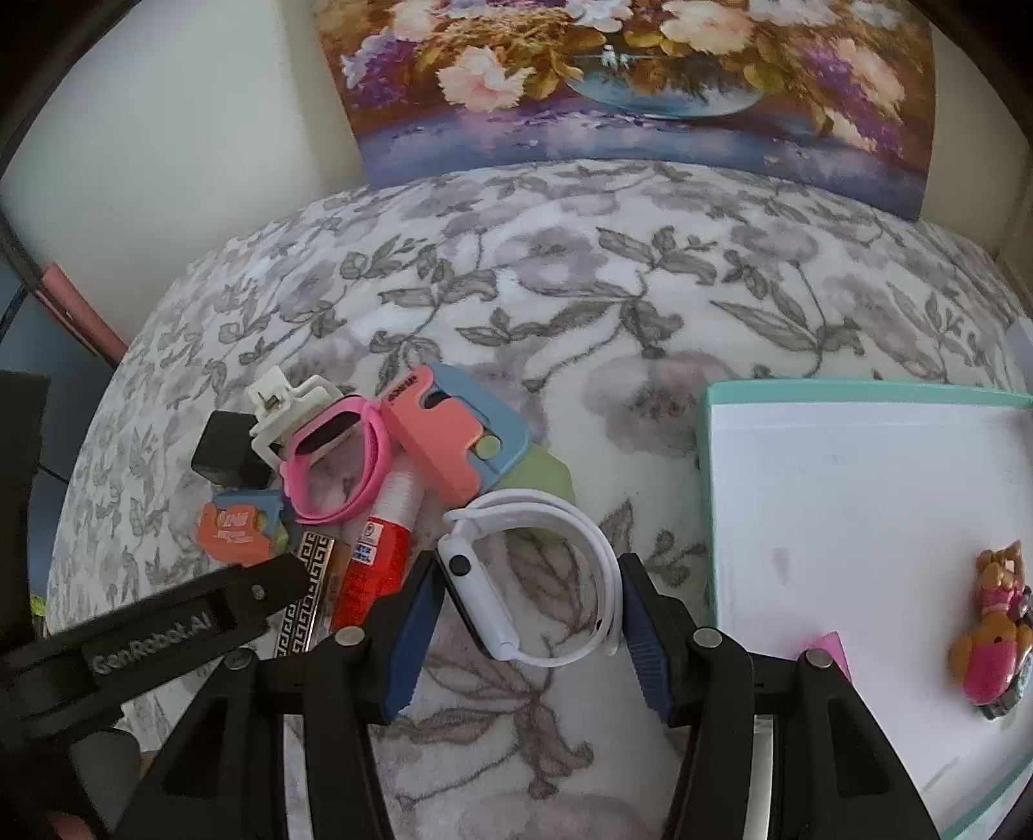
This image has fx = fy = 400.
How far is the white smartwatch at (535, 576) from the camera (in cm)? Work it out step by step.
Real span ≈ 4.7 cm
Edges: (452, 595), (616, 559)
Apparent span = √((616 - 452)² + (595 - 559)²) = 168 px
Depth = focal length × real span / apparent span = 400 × 4.7 / 168 = 11.2 cm
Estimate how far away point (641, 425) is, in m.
0.166
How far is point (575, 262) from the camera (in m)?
0.219
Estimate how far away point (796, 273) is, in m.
0.187
